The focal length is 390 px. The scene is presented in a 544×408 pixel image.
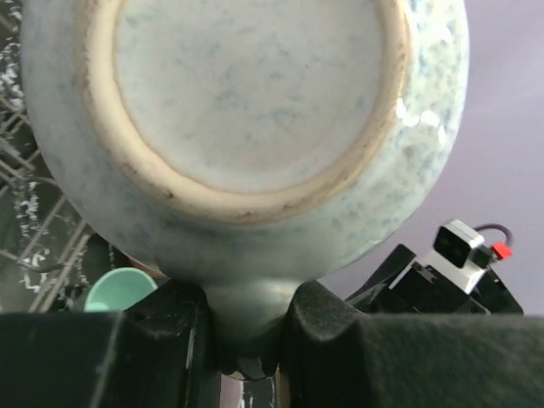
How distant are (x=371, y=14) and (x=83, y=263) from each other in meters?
0.414

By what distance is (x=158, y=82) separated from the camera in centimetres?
7.6

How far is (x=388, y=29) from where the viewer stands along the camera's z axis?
76 mm

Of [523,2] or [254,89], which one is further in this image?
[523,2]

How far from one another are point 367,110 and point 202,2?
3.9 centimetres

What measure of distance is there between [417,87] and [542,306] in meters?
0.714

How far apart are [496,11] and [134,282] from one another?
802 millimetres

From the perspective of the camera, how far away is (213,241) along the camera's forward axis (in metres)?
0.083

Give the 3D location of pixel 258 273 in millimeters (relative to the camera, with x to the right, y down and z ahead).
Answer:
(-3, 16, 88)

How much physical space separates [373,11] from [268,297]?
0.213 ft

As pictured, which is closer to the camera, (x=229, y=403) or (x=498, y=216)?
(x=229, y=403)

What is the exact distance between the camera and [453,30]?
0.082 m

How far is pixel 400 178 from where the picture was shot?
8.6 centimetres

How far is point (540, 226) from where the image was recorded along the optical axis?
2.088 feet

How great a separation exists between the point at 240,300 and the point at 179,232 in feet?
0.071

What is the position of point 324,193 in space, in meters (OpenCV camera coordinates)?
(0.011, -0.002, 0.080)

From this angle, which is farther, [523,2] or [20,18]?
[523,2]

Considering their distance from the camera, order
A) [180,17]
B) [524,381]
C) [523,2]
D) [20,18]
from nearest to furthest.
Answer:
[524,381] → [180,17] → [20,18] → [523,2]

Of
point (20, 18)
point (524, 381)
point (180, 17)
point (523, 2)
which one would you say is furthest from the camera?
point (523, 2)

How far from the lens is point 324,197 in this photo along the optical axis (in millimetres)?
80

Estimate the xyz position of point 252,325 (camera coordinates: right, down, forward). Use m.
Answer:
(-0.005, 0.029, 0.092)

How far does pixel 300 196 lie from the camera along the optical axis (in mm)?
79

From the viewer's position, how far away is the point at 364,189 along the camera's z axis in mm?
83
